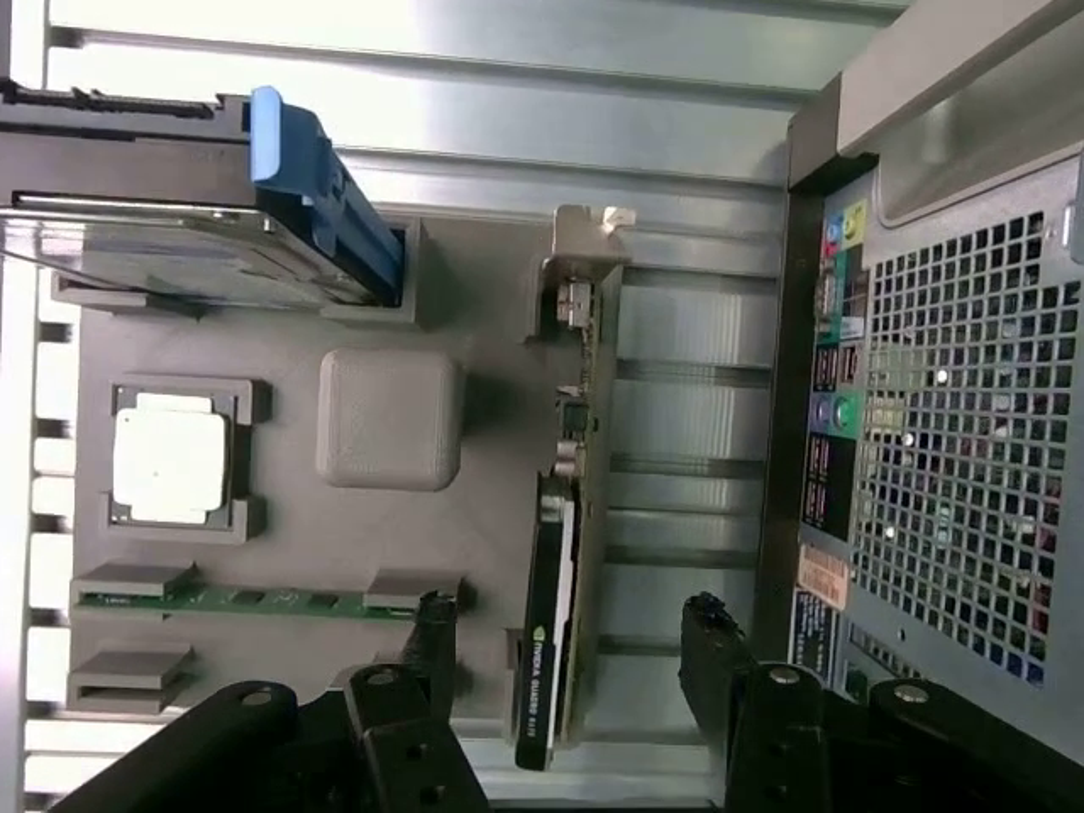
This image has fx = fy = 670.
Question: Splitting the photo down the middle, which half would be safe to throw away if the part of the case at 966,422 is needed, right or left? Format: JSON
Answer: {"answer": "left"}

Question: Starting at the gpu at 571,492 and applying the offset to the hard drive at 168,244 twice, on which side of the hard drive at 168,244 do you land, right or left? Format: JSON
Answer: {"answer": "left"}

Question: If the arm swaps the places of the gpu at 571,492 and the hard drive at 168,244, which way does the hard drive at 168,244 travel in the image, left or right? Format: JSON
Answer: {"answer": "right"}

